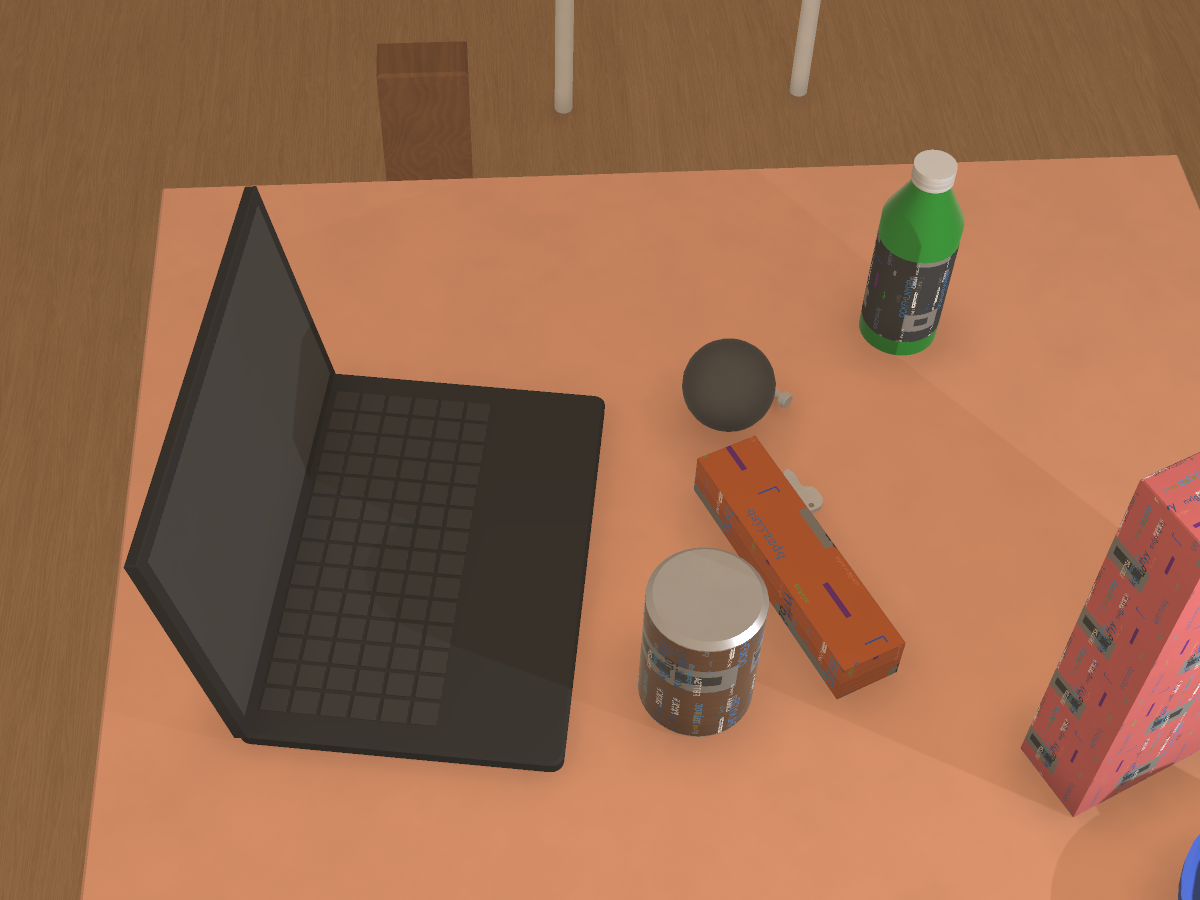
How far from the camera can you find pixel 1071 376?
1289 millimetres

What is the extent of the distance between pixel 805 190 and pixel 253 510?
557 millimetres

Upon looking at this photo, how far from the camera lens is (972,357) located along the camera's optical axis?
1.30m

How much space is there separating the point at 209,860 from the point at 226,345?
12.24 inches

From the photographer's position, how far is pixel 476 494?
119.2cm

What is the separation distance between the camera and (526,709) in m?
1.09

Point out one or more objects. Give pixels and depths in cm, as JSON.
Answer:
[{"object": "can", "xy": [701, 640], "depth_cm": 100.8}, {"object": "box", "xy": [798, 567], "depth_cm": 113.0}]

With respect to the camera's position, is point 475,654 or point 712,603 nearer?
point 712,603

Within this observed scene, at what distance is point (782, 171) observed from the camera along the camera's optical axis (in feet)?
4.66

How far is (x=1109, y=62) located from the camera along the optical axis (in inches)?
111.79

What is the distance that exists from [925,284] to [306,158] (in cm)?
159.9

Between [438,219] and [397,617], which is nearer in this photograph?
[397,617]

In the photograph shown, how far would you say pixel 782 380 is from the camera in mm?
1279

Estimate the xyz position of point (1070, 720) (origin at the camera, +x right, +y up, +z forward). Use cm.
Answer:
(27.9, -16.0, 102.4)

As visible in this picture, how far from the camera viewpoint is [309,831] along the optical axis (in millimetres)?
1045

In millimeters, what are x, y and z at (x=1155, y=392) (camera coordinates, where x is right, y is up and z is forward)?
(412, 43, 1282)

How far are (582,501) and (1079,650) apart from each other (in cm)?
36.0

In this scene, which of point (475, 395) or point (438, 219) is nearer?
point (475, 395)
